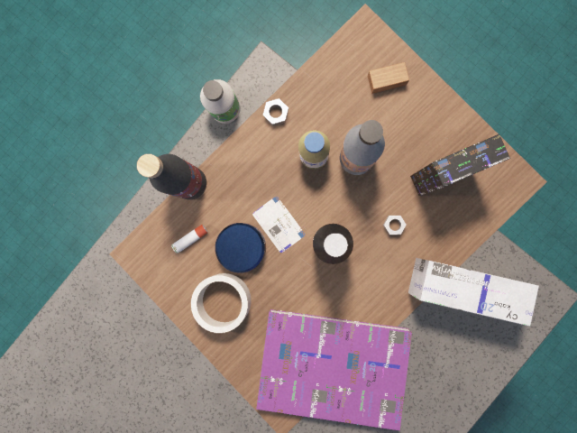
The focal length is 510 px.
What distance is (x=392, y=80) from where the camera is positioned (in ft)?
2.855

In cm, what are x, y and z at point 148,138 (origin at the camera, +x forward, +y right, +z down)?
(172.1, -46.9, -26.1)

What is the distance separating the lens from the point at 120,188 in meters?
1.720

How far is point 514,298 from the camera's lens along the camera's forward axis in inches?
30.55

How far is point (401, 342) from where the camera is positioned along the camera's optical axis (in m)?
0.856

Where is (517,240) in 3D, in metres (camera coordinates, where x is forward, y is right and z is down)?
(1.650, 0.737, 0.077)

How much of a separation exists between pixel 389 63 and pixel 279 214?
327 millimetres

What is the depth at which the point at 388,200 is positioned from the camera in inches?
35.15

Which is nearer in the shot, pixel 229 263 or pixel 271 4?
pixel 229 263

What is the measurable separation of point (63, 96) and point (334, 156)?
1.227 meters

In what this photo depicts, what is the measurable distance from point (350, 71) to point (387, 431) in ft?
2.054

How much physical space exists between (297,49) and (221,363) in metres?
1.157

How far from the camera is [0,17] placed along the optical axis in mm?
1762

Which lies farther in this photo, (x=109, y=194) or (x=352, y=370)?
(x=109, y=194)

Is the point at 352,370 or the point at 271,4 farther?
the point at 271,4

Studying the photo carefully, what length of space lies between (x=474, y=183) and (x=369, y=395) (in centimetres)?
40.2

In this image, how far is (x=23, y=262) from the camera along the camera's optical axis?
1.727 metres

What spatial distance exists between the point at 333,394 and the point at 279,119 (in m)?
0.474

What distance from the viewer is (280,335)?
866 millimetres

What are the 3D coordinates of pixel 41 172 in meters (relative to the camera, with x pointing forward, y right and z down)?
(1.735, -0.835, -0.148)

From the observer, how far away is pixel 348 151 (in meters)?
0.753
